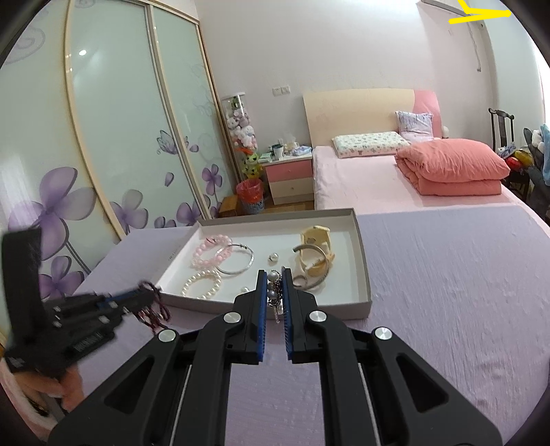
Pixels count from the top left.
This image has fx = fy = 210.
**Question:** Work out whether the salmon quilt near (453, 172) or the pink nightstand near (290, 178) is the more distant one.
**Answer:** pink nightstand

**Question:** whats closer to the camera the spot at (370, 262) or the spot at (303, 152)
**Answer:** spot at (370, 262)

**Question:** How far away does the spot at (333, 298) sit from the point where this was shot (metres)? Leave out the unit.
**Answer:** 0.25

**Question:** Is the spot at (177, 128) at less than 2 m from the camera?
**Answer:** Yes

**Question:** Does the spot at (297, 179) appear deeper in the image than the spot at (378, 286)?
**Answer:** Yes

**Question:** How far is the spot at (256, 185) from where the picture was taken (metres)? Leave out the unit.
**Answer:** 2.10

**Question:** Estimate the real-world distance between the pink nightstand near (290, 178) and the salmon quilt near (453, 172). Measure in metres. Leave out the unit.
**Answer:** 1.42

